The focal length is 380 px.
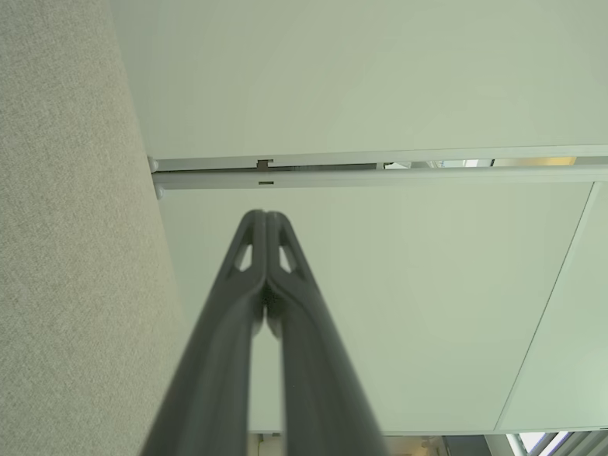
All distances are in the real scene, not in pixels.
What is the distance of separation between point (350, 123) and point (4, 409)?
74.2 centimetres

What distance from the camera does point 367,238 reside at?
97.2cm

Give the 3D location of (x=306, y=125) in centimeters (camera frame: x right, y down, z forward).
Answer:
(0.6, -21.8, 80.2)

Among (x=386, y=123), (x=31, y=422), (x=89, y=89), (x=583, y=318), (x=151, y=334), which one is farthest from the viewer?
(x=583, y=318)

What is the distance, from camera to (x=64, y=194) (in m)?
0.25

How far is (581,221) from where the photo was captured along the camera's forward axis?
94.6 centimetres

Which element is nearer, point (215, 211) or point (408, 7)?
point (408, 7)

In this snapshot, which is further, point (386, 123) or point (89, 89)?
point (386, 123)

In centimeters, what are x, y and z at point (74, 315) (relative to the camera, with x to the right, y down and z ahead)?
(-16.9, 6.6, 26.4)

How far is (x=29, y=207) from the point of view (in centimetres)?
21.2

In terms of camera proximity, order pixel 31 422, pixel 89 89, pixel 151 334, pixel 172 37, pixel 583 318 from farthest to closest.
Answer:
pixel 583 318 → pixel 172 37 → pixel 151 334 → pixel 89 89 → pixel 31 422

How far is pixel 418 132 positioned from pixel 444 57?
0.500 ft

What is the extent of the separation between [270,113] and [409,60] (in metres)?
0.29

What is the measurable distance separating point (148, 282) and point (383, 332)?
2.868ft

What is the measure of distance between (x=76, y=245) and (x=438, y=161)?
786 mm

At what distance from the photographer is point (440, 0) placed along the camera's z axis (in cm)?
68.2

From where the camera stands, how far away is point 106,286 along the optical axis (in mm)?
313

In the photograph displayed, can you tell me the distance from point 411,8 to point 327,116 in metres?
0.24

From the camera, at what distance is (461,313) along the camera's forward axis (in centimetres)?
112.4

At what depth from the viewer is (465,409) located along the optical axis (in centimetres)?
133.6

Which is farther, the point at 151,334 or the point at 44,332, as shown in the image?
the point at 151,334

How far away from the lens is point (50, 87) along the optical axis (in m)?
0.23

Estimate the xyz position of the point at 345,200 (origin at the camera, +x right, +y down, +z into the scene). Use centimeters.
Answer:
(9.8, -6.5, 90.8)
